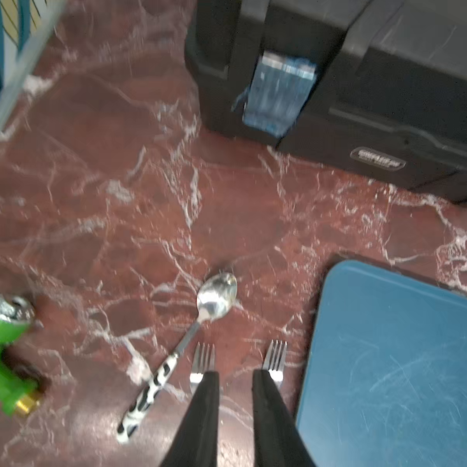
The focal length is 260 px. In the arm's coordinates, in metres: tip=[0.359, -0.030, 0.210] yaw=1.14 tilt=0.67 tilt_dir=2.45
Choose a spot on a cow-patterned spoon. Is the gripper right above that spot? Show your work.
Cow-patterned spoon: pixel (216, 295)
Spot straight below the gripper: (202, 317)
Error right in the picture ~ 0.014 m
Error up in the picture ~ 0.020 m
Picture right, in the arm's axes = (cos(yaw), sin(yaw)) = (cos(1.14), sin(1.14)) = (0.418, 0.909)
Picture up, in the arm's axes = (-sin(yaw), cos(yaw)) = (-0.909, 0.418)
Move = error right * picture right + error up * picture up = 0.014 * (0.418, 0.909) + 0.020 * (-0.909, 0.418) = (-0.012, 0.021) m
New position = tip + move = (0.359, -0.030) + (-0.012, 0.021) = (0.347, -0.009) m
Distance to move = sqrt((-0.012)**2 + 0.021**2) = 0.024 m
Lined up (within 0.02 m)? 0.024 >= 0.02, so no
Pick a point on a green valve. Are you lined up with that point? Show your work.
Green valve: pixel (6, 316)
Spot straight below the gripper: (202, 317)
Error right in the picture ~ -0.170 m
Error up in the picture ~ 0.006 m
Picture right, in the arm's axes = (cos(yaw), sin(yaw)) = (cos(1.14), sin(1.14)) = (0.418, 0.909)
Picture up, in the arm's axes = (-sin(yaw), cos(yaw)) = (-0.909, 0.418)
Move = error right * picture right + error up * picture up = -0.170 * (0.418, 0.909) + 0.006 * (-0.909, 0.418) = (-0.077, -0.152) m
New position = tip + move = (0.359, -0.030) + (-0.077, -0.152) = (0.282, -0.182) m
Distance to move = sqrt((-0.077)**2 + (-0.152)**2) = 0.170 m
Lined up (within 0.02 m)? 0.170 >= 0.02, so no
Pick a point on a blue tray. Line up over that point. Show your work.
Blue tray: pixel (439, 381)
Spot straight below the gripper: (202, 317)
Error right in the picture ~ 0.277 m
Error up in the picture ~ -0.076 m
Picture right, in the arm's axes = (cos(yaw), sin(yaw)) = (cos(1.14), sin(1.14)) = (0.418, 0.909)
Picture up, in the arm's axes = (-sin(yaw), cos(yaw)) = (-0.909, 0.418)
Move = error right * picture right + error up * picture up = 0.277 * (0.418, 0.909) + (-0.076) * (-0.909, 0.418) = (0.185, 0.220) m
New position = tip + move = (0.359, -0.030) + (0.185, 0.220) = (0.544, 0.190) m
Distance to move = sqrt(0.185**2 + 0.220**2) = 0.287 m
Lined up already (within 0.02 m)? 0.287 >= 0.02, so no
